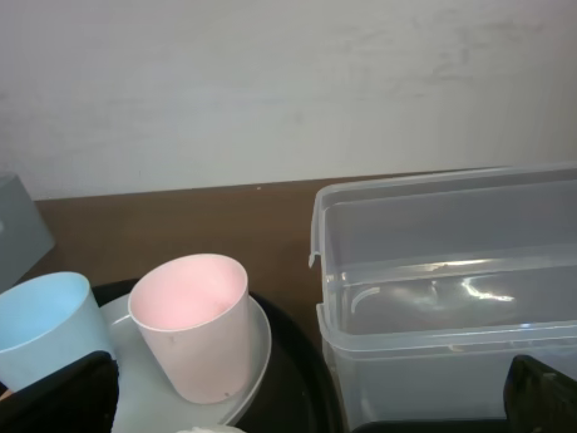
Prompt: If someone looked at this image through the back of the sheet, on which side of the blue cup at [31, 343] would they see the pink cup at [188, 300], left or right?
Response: left

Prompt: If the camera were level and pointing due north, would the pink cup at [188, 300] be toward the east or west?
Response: west

